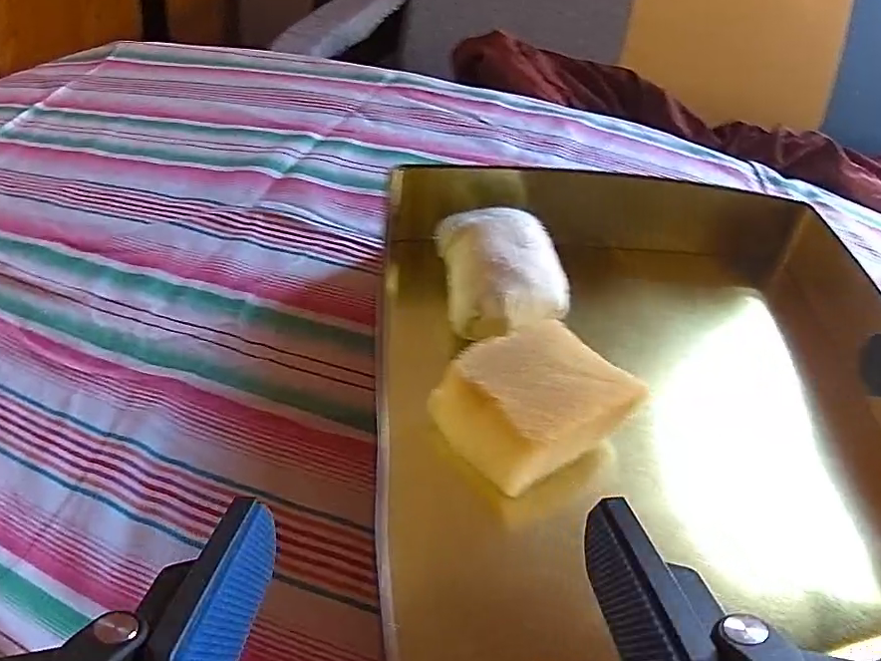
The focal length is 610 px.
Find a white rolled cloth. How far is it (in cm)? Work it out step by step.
Position in the image: (507, 270)
Opposite edges: (445, 283), (557, 253)
Span in pixels = √((557 − 445)² + (283 − 253)²) = 116 px
Physical span ≈ 5.6 cm
Depth = focal length × physical span / span in pixels = 610 × 5.6 / 116 = 29.4 cm
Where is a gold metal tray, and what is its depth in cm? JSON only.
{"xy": [385, 445], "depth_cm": 18.8}
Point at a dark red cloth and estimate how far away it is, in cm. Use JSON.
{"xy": [791, 146], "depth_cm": 49.2}
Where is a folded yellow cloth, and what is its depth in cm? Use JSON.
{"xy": [532, 410], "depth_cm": 22.2}
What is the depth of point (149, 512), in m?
0.22
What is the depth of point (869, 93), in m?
0.80
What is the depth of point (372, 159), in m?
0.42
